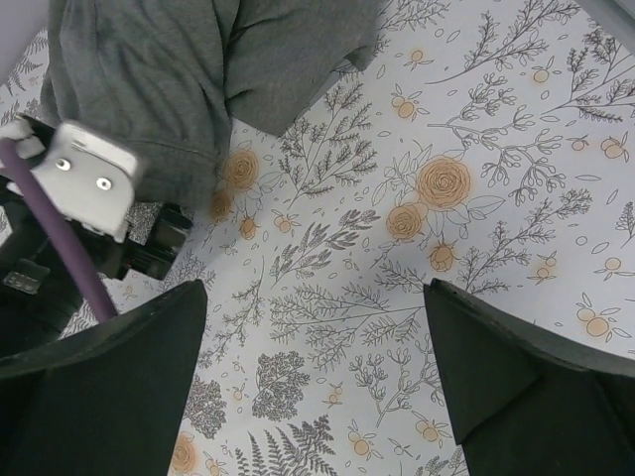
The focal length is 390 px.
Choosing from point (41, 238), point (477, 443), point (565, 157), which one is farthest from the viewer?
point (565, 157)

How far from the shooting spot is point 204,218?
0.375 m

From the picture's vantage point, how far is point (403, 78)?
0.301 meters

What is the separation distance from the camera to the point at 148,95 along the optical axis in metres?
0.300

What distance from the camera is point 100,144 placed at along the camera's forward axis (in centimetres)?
18.9

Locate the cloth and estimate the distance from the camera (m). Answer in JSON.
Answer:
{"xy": [169, 79], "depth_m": 0.304}

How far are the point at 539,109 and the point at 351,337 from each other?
0.215m

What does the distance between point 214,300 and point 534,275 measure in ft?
0.887

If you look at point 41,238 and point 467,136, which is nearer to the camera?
point 41,238

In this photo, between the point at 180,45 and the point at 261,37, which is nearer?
the point at 180,45

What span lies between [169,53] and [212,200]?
130 mm

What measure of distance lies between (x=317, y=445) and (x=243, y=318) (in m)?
0.126

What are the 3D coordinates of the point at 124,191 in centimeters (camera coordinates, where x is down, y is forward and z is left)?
(-2.6, 19.6, 9.9)

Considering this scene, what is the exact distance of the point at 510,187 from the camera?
269 millimetres

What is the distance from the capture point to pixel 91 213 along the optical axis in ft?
0.637

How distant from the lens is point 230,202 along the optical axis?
1.192 feet

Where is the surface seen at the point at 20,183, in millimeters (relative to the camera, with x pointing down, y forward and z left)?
(-27, 176, 137)

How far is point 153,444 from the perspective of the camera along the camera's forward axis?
0.101 meters
